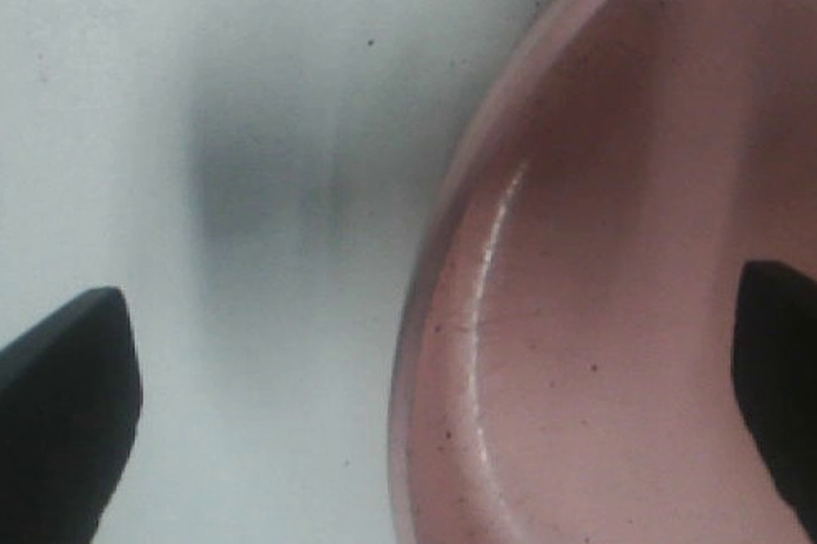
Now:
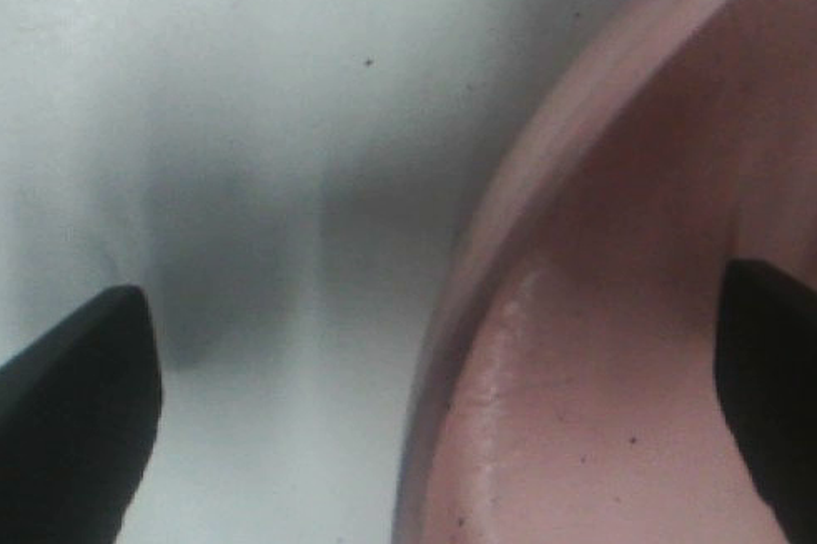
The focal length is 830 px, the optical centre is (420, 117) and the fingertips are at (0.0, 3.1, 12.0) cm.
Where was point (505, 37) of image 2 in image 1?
[479, 22]
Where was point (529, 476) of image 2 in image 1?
[507, 397]
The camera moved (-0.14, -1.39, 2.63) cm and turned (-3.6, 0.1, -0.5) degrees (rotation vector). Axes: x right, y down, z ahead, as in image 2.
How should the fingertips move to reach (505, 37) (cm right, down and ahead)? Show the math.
Same point in image 1: (479, 22)
Lens distortion: small
Without the rotation = (479, 22) rotated by (3.6, -0.1, 0.5) degrees = (479, -31)
Disparity in y = -31 - 37 = -68 px
Pixels from centre = -31 - 117 = -148 px
Depth = (focal length * move down - pixels from centre * move ahead) / disparity = (830 * (-1.39) - (-148) * 2.63) / (-68) = (-1153.7 - (-389.24)) / (-68) = -764.46 / (-68) = 11.2 cm
Right of the camera = (x - centre x) * depth / focal length = (505 - 420) * 11.2 / 830 = 1.1 cm
Down from the camera = (y - centre y) * depth / focal length = (37 - 117) * 11.2 / 830 = -1.1 cm
Offset = (right, down, depth) - fingertips = (1.1, -1.1, 11.2) - (0.0, 3.1, 12.0) = (1.1, -4.2, -0.8) cm
Between the fingers? no
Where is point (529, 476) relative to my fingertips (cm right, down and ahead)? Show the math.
Same point in image 1: (507, 397)
Lens distortion: small
Without the rotation = (507, 397) rotated by (3.6, -0.1, 0.5) degrees = (502, 341)
Disparity in y = 341 - 476 = -135 px
Pixels from centre = 341 - 117 = 224 px
Depth = (focal length * move down - pixels from centre * move ahead) / disparity = (830 * (-1.39) - 224 * 2.63) / (-135) = (-1153.7 - 589.12) / (-135) = -1742.82 / (-135) = 12.9 cm
Right of the camera = (x - centre x) * depth / focal length = (529 - 420) * 12.9 / 830 = 1.7 cm
Down from the camera = (y - centre y) * depth / focal length = (476 - 117) * 12.9 / 830 = 5.6 cm
Offset = (right, down, depth) - fingertips = (1.7, 5.6, 12.9) - (0.0, 3.1, 12.0) = (1.7, 2.5, 0.9) cm
Between the fingers? no
